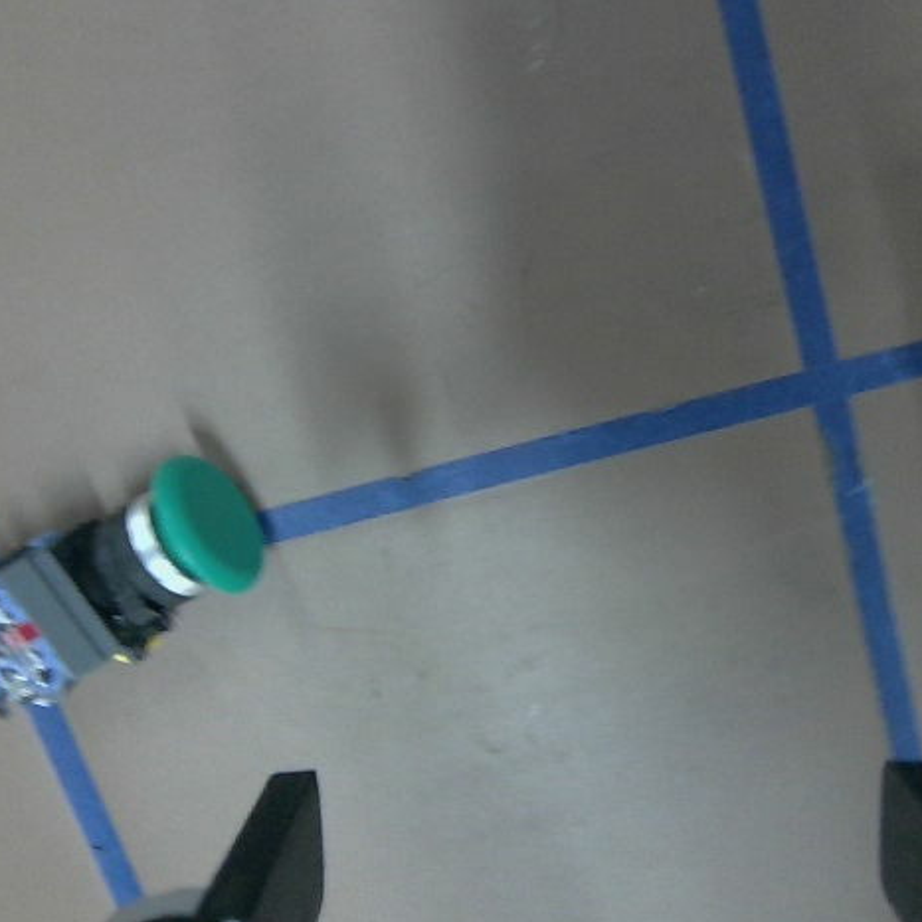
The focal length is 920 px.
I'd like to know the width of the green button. Approximately 0.024 meters
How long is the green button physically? Approximately 0.040 meters
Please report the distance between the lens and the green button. Approximately 0.248 meters
